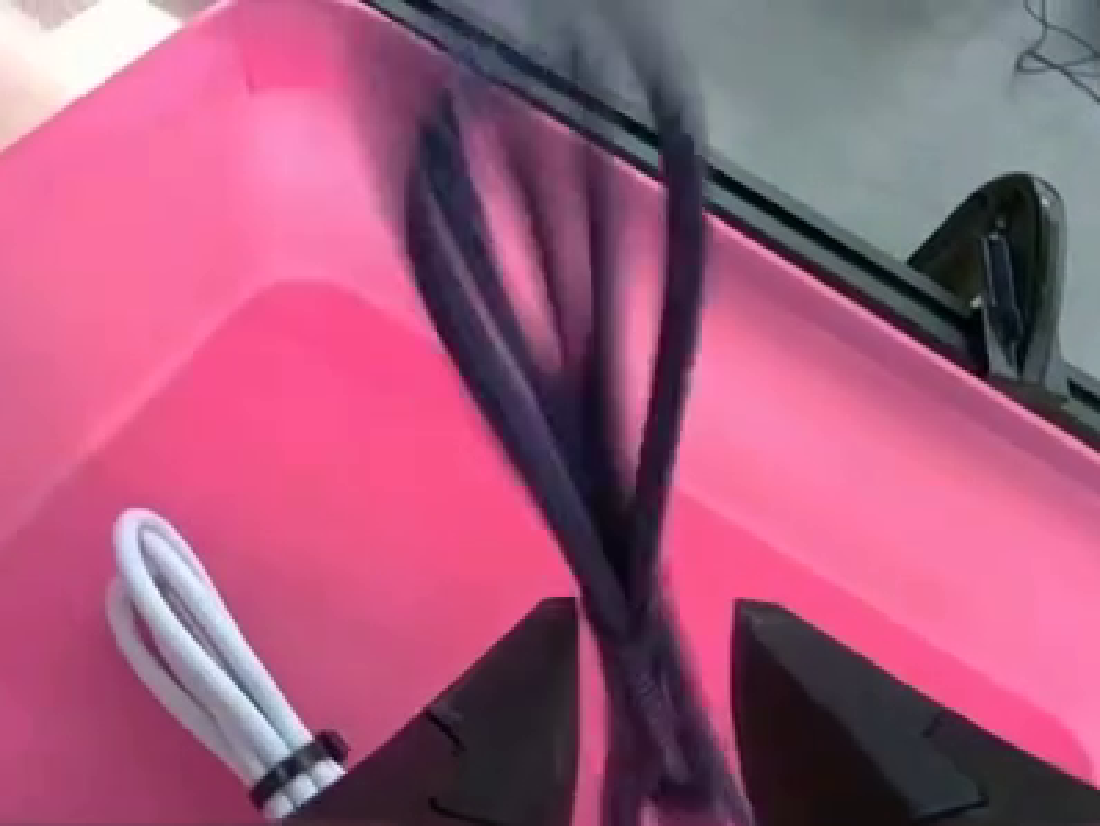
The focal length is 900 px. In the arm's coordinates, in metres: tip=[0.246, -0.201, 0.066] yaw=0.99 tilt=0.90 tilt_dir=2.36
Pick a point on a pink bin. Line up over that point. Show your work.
Pink bin: pixel (128, 332)
Going straight down, the gripper lands at: (541, 780)
Gap right in the picture ≈ -0.090 m
Gap up in the picture ≈ 0.076 m
Picture right, in the arm's axes = (cos(yaw), sin(yaw)) = (cos(0.99), sin(0.99)) = (0.549, 0.836)
Picture up, in the arm's axes = (-sin(yaw), cos(yaw)) = (-0.836, 0.549)
Move = gap right × picture right + gap up × picture up = -0.090 × (0.549, 0.836) + 0.076 × (-0.836, 0.549) = (-0.113, -0.034) m
Target = tip + move = (0.246, -0.201) + (-0.113, -0.034) = (0.133, -0.235) m
Length of the move = √((-0.113)² + (-0.034)²) = 0.118 m
Lined up before the move (within 0.02 m)? 0.118 ≥ 0.02, so no
